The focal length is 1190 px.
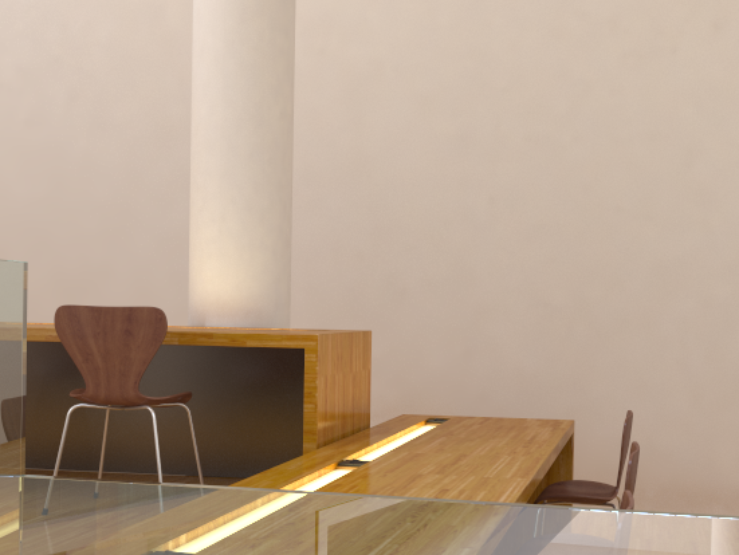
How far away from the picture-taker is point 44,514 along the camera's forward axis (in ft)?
6.92

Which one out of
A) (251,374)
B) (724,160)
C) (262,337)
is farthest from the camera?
(724,160)

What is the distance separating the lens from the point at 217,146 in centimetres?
496

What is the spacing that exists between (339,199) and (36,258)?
1.83 metres

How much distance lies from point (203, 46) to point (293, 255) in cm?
189

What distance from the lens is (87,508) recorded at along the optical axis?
2085mm

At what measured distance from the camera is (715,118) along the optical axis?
6171mm

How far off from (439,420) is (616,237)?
1800mm

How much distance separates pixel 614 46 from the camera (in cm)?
631

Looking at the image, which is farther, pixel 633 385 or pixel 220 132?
pixel 633 385

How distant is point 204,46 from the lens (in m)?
5.01

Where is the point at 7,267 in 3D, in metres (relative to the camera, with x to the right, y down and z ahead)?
(-0.61, -0.02, 2.08)

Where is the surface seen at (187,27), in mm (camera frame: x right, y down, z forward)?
(-1019, -1406, 6878)

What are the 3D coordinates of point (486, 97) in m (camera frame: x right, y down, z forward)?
(0.63, -0.98, 6.46)

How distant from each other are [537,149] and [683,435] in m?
1.71

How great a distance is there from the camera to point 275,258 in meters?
5.00

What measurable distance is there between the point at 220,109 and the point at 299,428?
1.34 meters

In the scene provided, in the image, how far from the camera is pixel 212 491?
2.01m

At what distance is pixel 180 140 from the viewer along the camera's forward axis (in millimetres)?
6868

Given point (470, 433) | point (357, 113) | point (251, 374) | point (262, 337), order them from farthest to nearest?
point (357, 113), point (251, 374), point (470, 433), point (262, 337)

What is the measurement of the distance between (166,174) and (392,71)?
4.64ft

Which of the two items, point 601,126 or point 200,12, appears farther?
point 601,126
